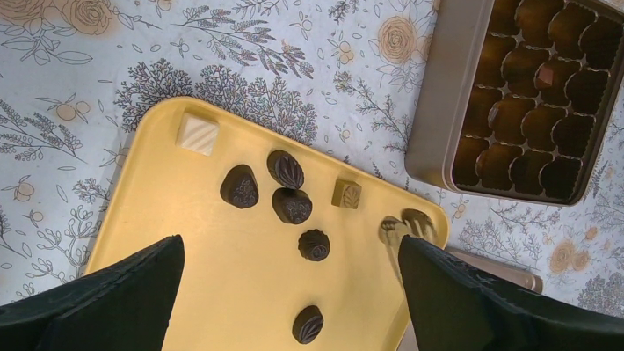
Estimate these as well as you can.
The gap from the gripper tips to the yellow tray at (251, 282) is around 0.196 m.
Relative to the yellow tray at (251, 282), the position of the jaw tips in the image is higher.
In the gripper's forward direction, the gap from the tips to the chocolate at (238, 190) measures 0.112 m.
